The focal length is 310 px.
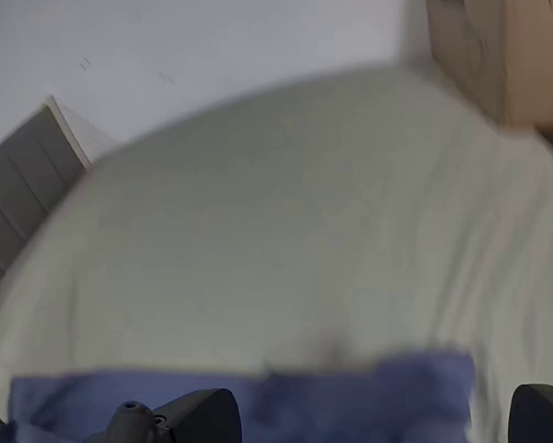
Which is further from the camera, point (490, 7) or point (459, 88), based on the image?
point (459, 88)

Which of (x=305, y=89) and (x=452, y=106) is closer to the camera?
(x=452, y=106)

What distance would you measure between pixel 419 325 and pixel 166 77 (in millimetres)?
1197

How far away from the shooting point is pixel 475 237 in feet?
0.949

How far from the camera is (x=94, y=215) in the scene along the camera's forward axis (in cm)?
76.4

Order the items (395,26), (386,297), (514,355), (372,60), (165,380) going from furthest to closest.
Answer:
(372,60), (395,26), (165,380), (386,297), (514,355)

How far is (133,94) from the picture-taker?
1150 millimetres

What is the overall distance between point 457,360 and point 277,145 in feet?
1.689

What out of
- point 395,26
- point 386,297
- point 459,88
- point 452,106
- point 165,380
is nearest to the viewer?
point 386,297

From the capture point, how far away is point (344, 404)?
0.216 metres

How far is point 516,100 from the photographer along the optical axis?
0.390 meters

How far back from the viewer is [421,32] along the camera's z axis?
2.767ft

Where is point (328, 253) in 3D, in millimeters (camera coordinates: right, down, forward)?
(59, 37, 355)

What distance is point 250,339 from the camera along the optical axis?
309 mm

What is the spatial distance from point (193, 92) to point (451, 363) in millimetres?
1188

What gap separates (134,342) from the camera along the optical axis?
368 mm

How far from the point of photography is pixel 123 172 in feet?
3.052

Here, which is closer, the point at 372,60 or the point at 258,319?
the point at 258,319

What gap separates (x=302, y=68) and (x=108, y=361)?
3.260 feet

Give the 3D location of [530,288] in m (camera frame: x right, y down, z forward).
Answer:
(0.235, 0.061, 0.220)

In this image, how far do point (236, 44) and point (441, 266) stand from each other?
3.316ft

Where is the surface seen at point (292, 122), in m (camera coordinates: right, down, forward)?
(0.028, -0.223, 0.697)
